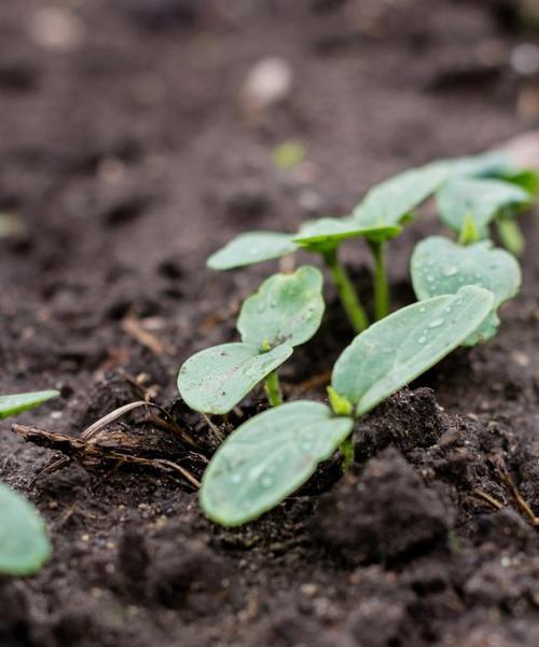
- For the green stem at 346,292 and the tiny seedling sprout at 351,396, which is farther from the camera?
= green stem
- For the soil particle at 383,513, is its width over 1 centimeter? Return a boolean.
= true
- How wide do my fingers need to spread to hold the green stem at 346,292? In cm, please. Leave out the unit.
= 0.4
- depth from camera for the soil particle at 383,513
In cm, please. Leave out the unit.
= 22.8
